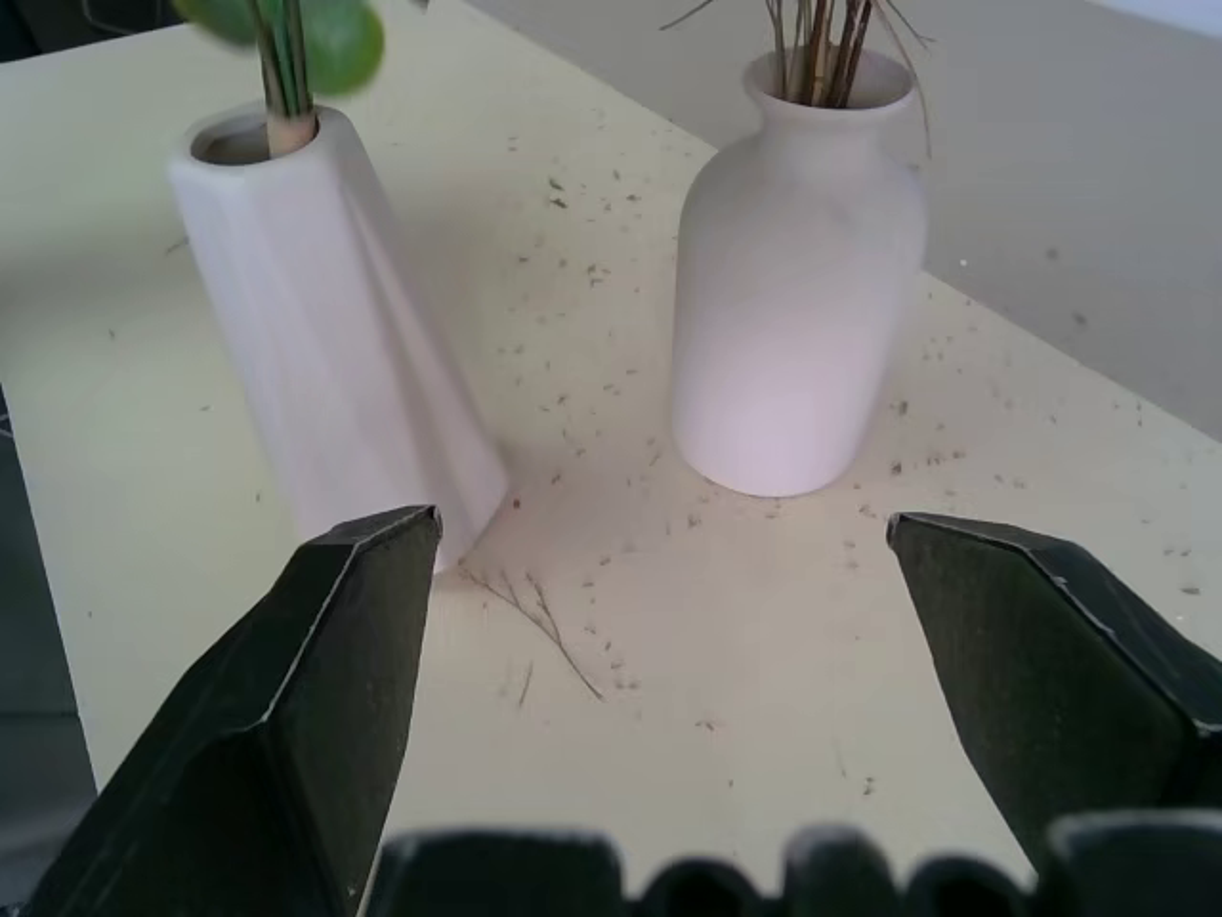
Prompt: Tell me if the rounded vase at (791, 323) would slide into a 0.04 m opening without touching the sides. (yes/no)
Response: No

Prompt: Kindly provide the distance between the rounded vase at (791, 323) and the cone vase at (335, 323).
Response: 0.133 m

